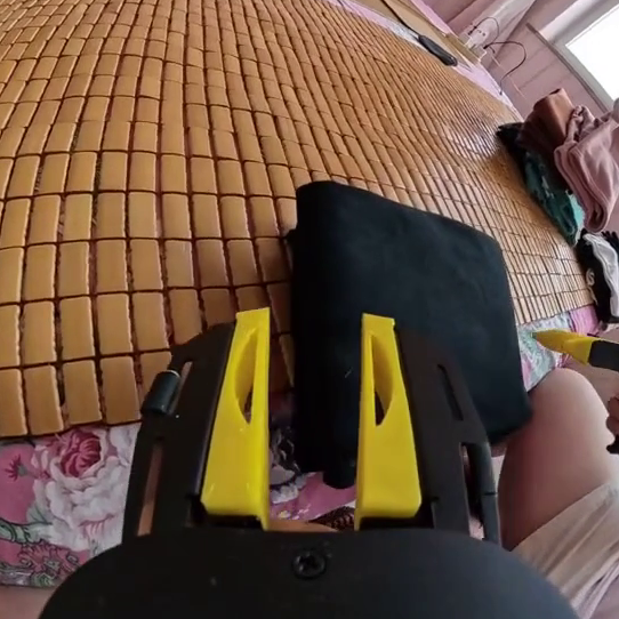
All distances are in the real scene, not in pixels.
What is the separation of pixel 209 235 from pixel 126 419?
14.8 centimetres

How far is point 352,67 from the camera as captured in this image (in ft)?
1.570

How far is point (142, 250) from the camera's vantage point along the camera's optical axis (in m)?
0.214

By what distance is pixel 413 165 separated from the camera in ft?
1.435

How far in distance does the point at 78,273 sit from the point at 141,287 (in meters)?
0.046

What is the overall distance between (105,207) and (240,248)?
0.368 ft

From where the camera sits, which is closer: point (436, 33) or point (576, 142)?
point (576, 142)

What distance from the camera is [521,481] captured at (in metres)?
0.369

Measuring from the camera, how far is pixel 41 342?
0.533 ft

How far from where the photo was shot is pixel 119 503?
159mm

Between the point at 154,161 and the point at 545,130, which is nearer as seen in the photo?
the point at 154,161

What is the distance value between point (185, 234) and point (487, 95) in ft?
4.094

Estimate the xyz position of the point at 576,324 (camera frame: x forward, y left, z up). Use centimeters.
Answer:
(56.2, -58.9, -3.3)

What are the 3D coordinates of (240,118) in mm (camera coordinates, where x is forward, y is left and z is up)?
(305, 75, 204)

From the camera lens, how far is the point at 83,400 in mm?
164

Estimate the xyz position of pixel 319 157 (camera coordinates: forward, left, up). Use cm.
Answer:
(33.9, -1.0, 17.2)

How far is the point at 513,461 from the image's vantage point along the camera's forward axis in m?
0.414

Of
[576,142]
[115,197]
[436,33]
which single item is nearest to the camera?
[115,197]

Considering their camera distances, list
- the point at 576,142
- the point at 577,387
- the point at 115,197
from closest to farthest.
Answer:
1. the point at 115,197
2. the point at 577,387
3. the point at 576,142

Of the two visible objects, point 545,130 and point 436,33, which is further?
point 436,33

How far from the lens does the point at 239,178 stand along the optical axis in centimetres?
27.6

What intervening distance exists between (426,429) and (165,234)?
0.224 m

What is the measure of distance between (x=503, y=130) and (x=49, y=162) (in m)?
1.007
